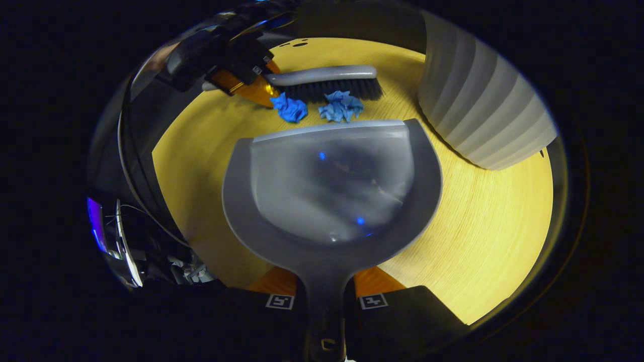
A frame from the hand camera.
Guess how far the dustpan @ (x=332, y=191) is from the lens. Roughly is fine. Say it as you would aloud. Fifteen centimetres.
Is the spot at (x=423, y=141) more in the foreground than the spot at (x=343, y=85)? Yes.
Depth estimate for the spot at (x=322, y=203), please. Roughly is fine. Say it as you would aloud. Fifteen centimetres.
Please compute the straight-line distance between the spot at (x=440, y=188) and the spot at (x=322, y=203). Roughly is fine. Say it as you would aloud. Eleven centimetres.
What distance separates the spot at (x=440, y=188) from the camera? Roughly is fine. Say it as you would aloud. Ten centimetres.
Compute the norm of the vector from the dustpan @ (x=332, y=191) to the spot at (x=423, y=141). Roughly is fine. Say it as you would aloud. Eleven centimetres.
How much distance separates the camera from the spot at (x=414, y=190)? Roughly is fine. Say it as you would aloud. Thirteen centimetres.
